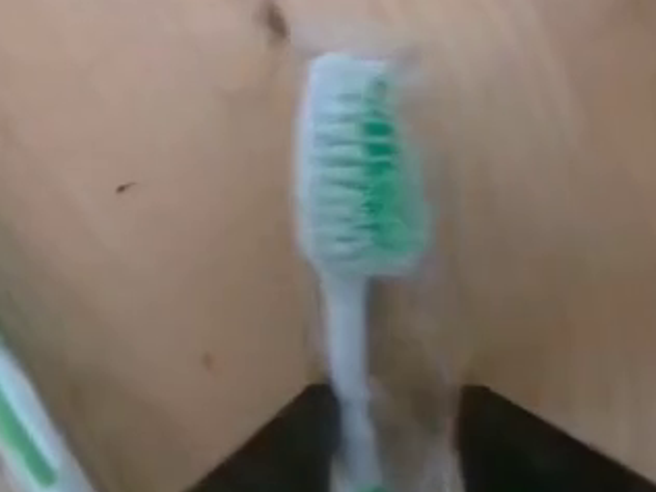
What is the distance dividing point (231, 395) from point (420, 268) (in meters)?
0.028

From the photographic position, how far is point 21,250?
8.0 cm

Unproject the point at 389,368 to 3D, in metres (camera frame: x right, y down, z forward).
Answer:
(0.008, 0.015, 0.084)

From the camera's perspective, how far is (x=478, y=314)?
0.267 feet

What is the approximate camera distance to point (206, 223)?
0.080 meters

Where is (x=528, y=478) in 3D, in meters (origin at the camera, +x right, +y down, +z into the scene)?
(0.023, 0.027, 0.075)

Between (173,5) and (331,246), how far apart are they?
0.032 m

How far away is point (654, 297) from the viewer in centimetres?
8.2

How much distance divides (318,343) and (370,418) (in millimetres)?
13

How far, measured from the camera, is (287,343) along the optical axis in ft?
0.268

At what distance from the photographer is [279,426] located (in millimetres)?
82

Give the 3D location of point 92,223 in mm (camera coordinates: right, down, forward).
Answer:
(-28, -3, 80)

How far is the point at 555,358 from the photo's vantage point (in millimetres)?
82

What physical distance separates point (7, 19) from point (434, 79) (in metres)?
0.049

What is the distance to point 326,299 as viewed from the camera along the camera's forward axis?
0.082m

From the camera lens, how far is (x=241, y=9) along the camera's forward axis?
0.076 metres

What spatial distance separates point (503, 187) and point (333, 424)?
0.037m

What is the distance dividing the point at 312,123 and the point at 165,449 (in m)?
0.045
